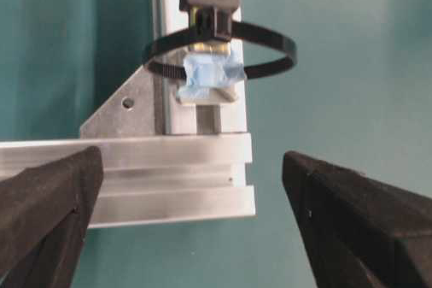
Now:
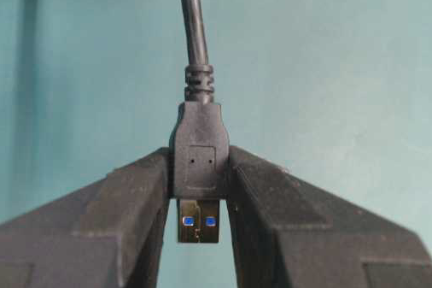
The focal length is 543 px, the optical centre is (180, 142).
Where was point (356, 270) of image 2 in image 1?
on the gripper
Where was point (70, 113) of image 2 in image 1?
out of view
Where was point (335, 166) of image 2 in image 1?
out of view
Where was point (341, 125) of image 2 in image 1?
out of view
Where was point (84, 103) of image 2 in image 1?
out of view
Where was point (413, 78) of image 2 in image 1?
out of view
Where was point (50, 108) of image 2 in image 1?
out of view
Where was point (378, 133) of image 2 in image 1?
out of view
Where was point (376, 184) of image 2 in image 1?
out of view
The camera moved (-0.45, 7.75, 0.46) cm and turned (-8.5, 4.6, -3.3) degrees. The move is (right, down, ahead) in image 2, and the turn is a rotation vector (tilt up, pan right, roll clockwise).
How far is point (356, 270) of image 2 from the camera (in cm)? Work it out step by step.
Same point in image 1: it moves with the camera, so can't triangulate
Estimated depth ≈ 7.2 cm
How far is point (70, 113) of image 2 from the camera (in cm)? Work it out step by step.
Same point in image 1: out of view, so can't triangulate
Estimated depth ≈ 21.3 cm
